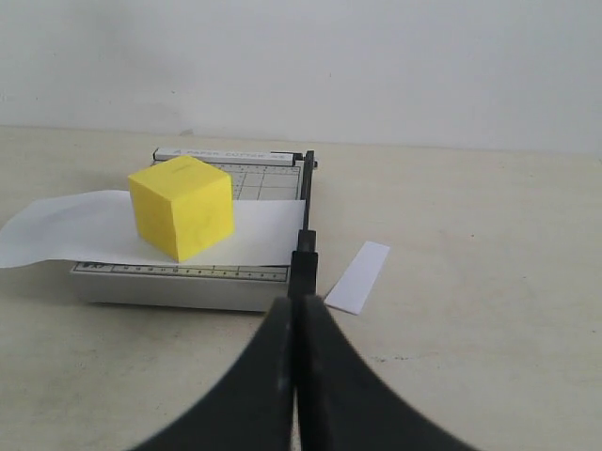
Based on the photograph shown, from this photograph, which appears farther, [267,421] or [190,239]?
[190,239]

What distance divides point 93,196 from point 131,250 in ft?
0.330

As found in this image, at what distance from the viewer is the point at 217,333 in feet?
1.216

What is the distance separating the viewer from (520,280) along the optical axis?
0.426 meters

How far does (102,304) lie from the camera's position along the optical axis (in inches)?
15.63

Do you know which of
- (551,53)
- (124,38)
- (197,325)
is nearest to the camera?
(197,325)

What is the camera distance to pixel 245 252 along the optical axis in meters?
0.398

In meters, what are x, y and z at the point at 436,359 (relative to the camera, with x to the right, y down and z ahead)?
(0.103, 0.115, 0.350)

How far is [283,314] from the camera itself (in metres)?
0.104

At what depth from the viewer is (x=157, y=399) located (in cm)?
32.0

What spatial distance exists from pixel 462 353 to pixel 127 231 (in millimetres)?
298

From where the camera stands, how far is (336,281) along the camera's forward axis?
1.395 ft

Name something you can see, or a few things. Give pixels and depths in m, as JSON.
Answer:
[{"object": "cutter blade", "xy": [305, 246], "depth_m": 0.357}, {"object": "yellow cube", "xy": [181, 206], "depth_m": 0.361}, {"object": "white paper", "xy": [66, 227], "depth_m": 0.421}, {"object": "grey trimmer", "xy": [179, 284], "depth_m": 0.373}]

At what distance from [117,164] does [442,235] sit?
1.389 feet

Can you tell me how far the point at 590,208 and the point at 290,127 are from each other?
0.393 meters

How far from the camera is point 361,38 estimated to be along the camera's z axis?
599 millimetres

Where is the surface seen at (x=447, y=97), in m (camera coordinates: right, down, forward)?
(0.199, -0.147, 0.630)

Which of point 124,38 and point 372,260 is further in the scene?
point 124,38
